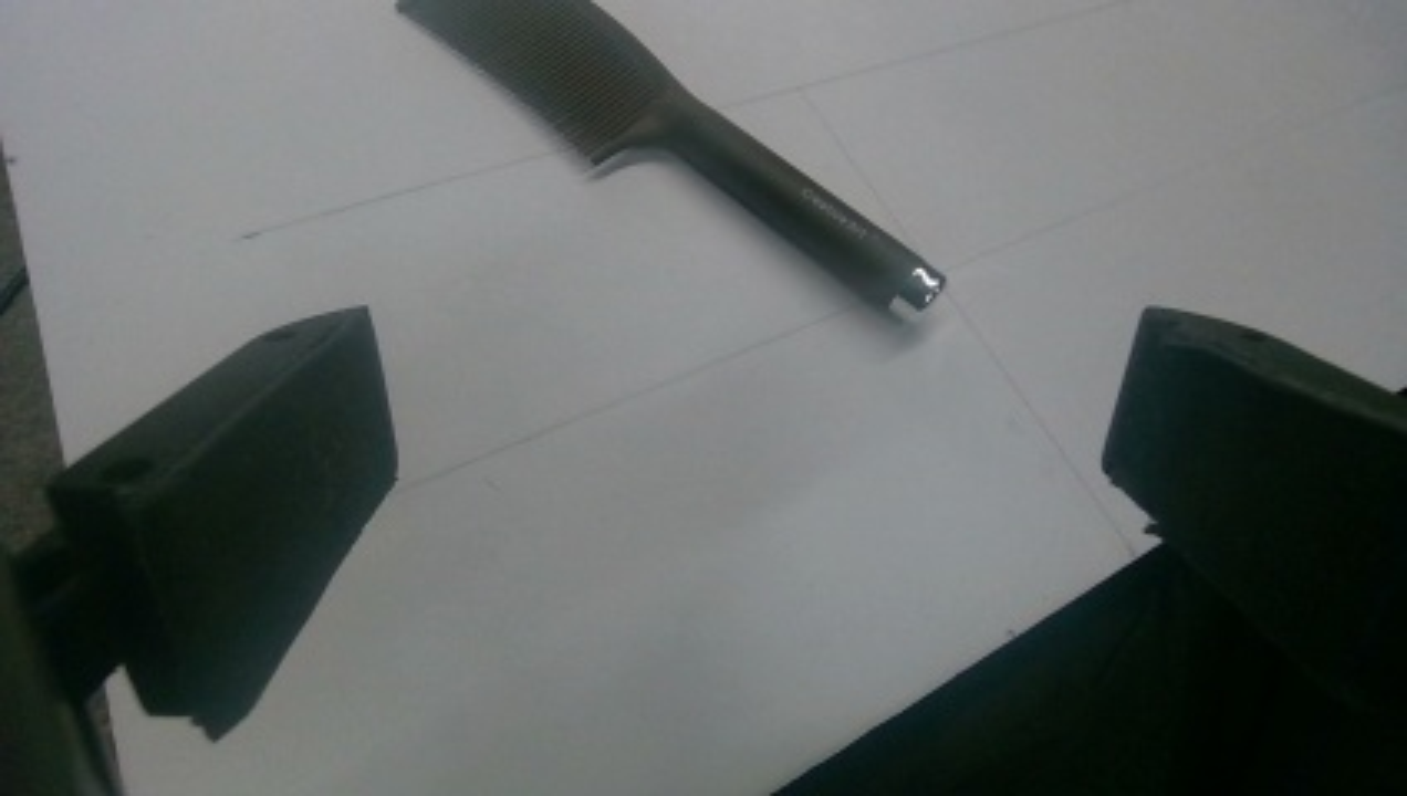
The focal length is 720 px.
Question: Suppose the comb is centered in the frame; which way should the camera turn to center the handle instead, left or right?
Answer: Right

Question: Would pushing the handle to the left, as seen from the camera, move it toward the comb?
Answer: Yes

